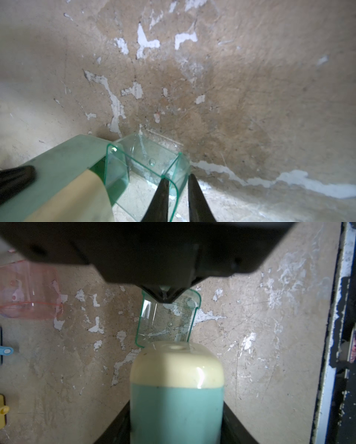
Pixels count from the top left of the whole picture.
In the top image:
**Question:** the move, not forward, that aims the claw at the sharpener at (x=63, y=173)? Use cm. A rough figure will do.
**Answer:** left: 8, then up: 1

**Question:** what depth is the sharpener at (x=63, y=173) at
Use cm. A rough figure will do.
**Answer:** 8

